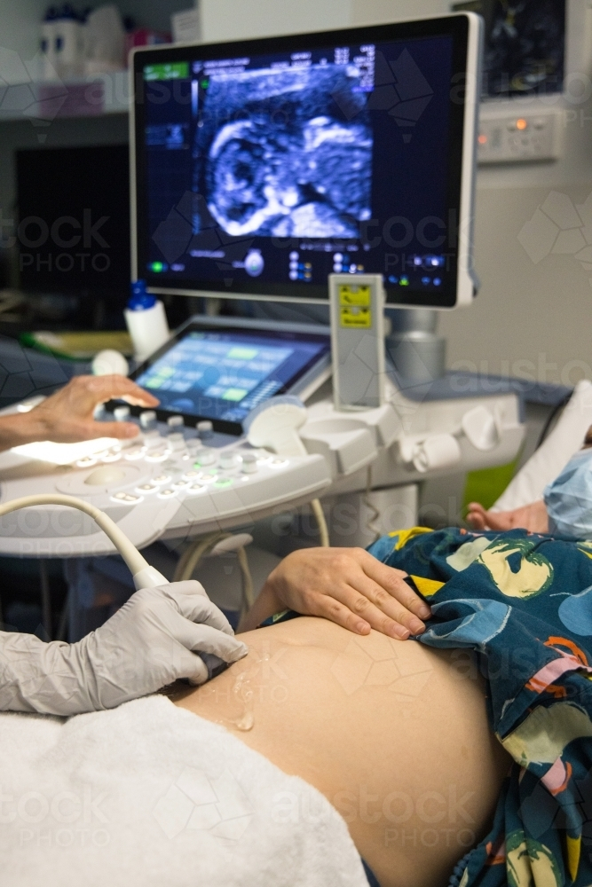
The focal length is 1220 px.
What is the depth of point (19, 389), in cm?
146.3
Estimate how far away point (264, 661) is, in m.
1.277
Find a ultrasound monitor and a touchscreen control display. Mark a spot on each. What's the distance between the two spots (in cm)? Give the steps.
Ultrasound monitor: pixel (310, 162), depth ≈ 174.4 cm
Touchscreen control display: pixel (228, 371), depth ≈ 172.3 cm
Difference in the image plane ≈ 32.0 cm
Depth difference = 174.4 − 172.3 = 2.1 cm
Straight-line distance = √(difference in the image plane² + depth difference²) = √(32.0² + 2.1²) = 32.1 cm
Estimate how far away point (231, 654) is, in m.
1.263
